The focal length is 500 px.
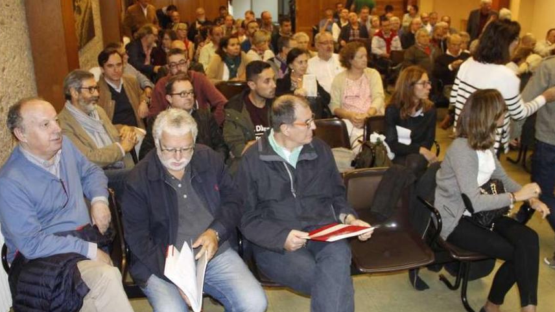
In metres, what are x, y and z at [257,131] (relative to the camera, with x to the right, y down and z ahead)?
(-0.15, -0.19, 3.95)

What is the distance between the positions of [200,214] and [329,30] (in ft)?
33.4

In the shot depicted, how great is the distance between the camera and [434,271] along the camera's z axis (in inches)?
139

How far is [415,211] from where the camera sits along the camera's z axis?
314 cm

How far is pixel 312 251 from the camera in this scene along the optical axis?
2.75 m

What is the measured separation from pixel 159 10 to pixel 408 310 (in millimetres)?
11268

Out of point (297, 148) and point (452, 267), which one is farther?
point (452, 267)

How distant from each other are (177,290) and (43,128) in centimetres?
104

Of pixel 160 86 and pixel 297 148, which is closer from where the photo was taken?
pixel 297 148

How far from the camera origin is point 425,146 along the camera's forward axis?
13.3 ft

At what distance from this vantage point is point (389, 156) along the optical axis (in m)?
4.08

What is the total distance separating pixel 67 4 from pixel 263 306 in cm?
336

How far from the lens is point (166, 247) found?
8.44 feet

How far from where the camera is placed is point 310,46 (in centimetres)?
1325

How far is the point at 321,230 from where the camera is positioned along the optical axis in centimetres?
248

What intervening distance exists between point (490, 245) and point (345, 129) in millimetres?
1600

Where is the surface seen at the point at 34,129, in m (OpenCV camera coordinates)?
(-1.20, -0.13, 2.48)

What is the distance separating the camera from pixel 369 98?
4931mm

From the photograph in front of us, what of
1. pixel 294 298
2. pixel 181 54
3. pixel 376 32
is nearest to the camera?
pixel 294 298

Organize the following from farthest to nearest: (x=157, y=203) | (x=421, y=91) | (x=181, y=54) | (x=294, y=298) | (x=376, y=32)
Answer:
(x=376, y=32) > (x=181, y=54) > (x=421, y=91) > (x=294, y=298) > (x=157, y=203)

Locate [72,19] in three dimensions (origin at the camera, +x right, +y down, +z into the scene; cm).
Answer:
(-187, -125, 460)

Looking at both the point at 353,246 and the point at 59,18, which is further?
the point at 59,18

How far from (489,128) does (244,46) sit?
611cm
